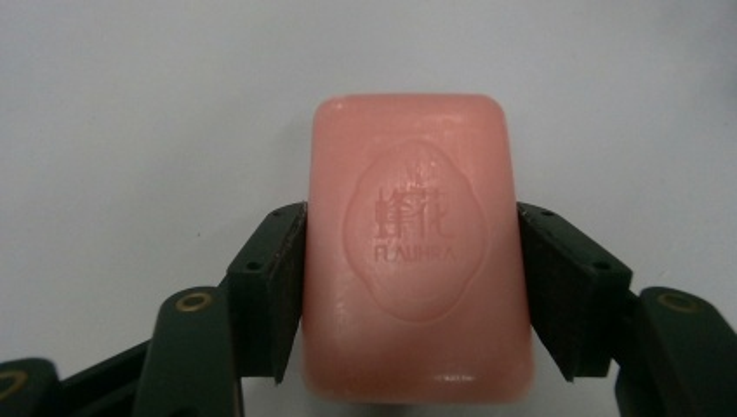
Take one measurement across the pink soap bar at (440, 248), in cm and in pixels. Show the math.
True size ≈ 4.6 cm
Edge pixels: (308, 248), (518, 248)
Size in pixels = 518 - 308 = 210 px
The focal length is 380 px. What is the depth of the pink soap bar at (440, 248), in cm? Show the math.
Distance from the camera = focal length × true size / size in pixels = 380 × 4.6 / 210 = 8.3 cm
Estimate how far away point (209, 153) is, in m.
0.12
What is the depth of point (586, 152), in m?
0.12
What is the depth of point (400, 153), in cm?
8.5
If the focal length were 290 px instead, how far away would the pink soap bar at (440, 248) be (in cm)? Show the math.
Distance from the camera = focal length × true size / size in pixels = 290 × 4.6 / 210 = 6.4 cm
